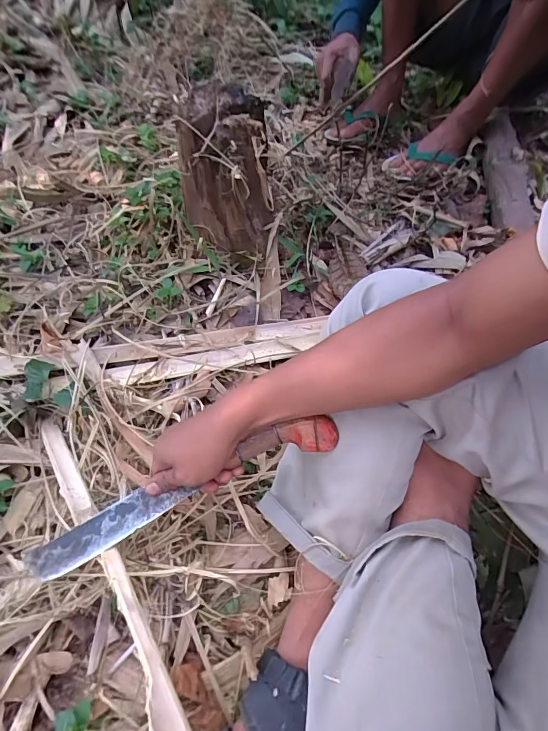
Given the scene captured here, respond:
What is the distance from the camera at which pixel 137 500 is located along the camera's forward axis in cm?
40.5

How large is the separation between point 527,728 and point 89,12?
73.06 inches

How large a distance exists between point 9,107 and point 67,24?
29.8 cm

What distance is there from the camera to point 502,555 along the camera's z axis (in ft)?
1.51

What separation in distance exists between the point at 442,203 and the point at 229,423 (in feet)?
2.22

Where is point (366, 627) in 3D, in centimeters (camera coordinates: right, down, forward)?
(7.7, 21.7, 31.7)

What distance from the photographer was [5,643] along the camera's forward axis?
0.42m

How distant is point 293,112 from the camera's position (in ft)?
3.20

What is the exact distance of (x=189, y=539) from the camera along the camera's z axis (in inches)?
18.59

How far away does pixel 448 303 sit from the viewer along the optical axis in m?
0.31

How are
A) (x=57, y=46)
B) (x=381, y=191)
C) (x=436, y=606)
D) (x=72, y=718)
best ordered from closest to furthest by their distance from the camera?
(x=436, y=606), (x=72, y=718), (x=381, y=191), (x=57, y=46)

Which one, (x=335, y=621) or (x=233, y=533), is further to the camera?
(x=233, y=533)

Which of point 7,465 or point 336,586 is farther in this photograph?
point 7,465

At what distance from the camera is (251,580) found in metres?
0.44

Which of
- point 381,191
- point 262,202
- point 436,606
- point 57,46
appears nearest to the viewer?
point 436,606

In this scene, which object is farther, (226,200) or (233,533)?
(226,200)

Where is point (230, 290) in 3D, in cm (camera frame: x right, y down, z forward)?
(-7.7, -13.1, 67.1)

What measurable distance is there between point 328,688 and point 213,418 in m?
0.24

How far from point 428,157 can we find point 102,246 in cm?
70.2

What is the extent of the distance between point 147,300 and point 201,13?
75.6 centimetres

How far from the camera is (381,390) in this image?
341 mm

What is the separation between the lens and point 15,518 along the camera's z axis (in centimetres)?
49.3

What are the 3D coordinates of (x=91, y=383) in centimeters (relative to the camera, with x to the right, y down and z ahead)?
(-28.3, 2.7, 59.1)
